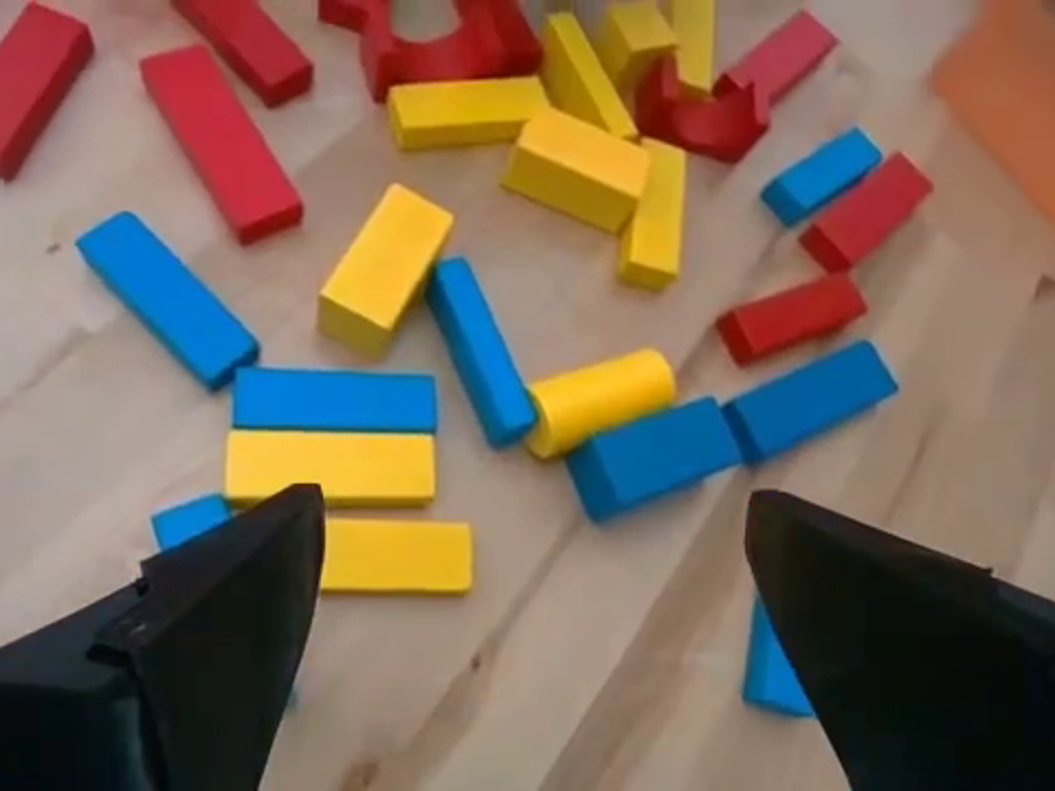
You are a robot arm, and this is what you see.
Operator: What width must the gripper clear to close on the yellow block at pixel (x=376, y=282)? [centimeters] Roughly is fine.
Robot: Somewhere near 3 cm.
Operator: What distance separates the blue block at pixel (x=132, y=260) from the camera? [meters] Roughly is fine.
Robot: It's 0.27 m away.
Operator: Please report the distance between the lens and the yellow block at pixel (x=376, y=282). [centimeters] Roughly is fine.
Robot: Somewhere near 28 cm.
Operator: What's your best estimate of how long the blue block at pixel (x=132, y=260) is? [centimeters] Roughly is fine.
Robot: I make the blue block at pixel (x=132, y=260) about 8 cm.
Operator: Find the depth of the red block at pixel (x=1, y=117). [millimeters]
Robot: Depth: 276 mm.
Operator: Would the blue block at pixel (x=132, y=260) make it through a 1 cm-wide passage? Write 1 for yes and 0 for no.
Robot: 0
